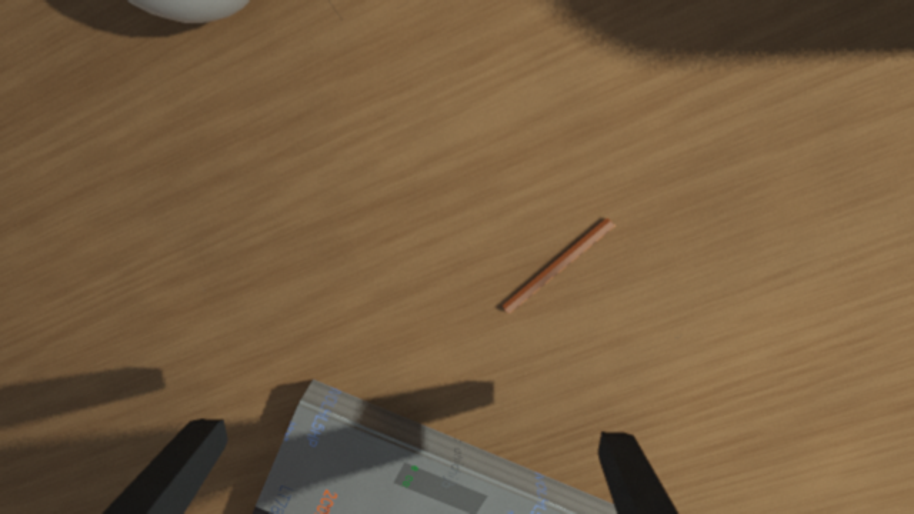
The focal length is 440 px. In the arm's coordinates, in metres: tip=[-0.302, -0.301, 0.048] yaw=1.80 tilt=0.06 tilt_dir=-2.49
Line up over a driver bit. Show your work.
Driver bit: pixel (559, 264)
Spot straight below the gripper: (425, 365)
Gap right in the image ~ 0.035 m
Gap up in the image ~ 0.034 m
Image right, in the arm's axes = (cos(yaw), sin(yaw)) = (cos(1.80), sin(1.80)) = (-0.227, 0.974)
Image up, in the arm's axes = (-sin(yaw), cos(yaw)) = (-0.974, -0.227)
Move = gap right * image right + gap up * image up = 0.035 * (-0.227, 0.974) + 0.034 * (-0.974, -0.227) = (-0.041, 0.026) m
Target = tip + move = (-0.302, -0.301) + (-0.041, 0.026) = (-0.343, -0.275) m
Distance to move = sqrt((-0.041)**2 + 0.026**2) = 0.049 m
Lined up already (within 0.02 m)? 0.049 >= 0.02, so no
